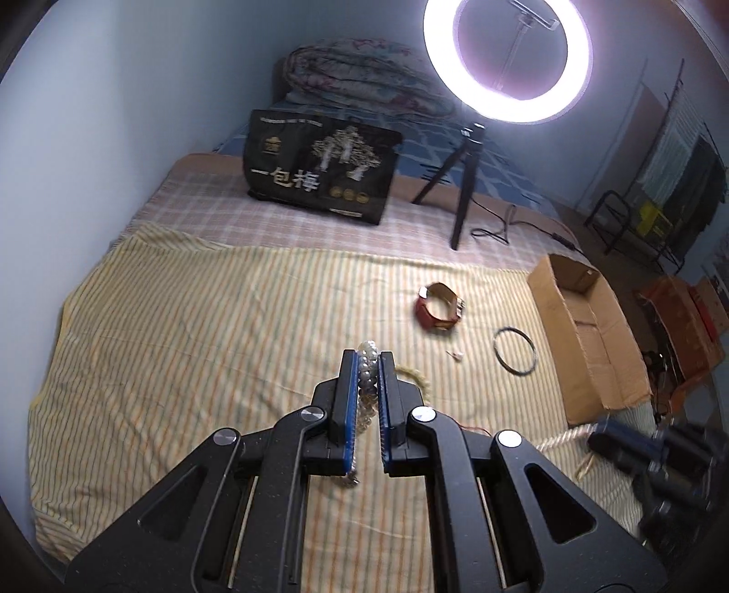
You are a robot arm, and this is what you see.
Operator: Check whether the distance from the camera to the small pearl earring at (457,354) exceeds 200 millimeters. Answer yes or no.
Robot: Yes.
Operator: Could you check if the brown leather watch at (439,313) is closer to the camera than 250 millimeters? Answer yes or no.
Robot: No.
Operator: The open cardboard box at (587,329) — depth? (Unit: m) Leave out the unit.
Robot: 0.368
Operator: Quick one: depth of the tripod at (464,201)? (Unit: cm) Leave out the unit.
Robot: 41.5
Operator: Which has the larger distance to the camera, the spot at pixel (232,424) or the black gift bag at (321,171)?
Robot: black gift bag at (321,171)
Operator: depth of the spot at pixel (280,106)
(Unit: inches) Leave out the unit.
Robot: 34.5
